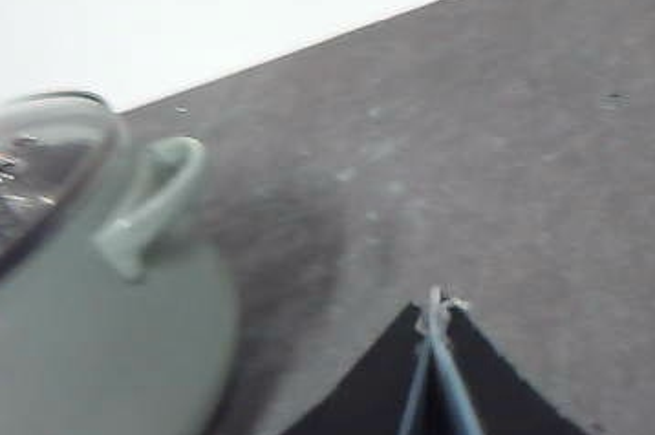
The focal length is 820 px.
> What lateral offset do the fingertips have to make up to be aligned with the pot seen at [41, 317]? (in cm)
14.5 centimeters left
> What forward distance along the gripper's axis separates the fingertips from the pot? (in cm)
Approx. 14.7 centimeters
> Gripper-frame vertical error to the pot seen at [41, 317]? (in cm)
9.0 centimeters down
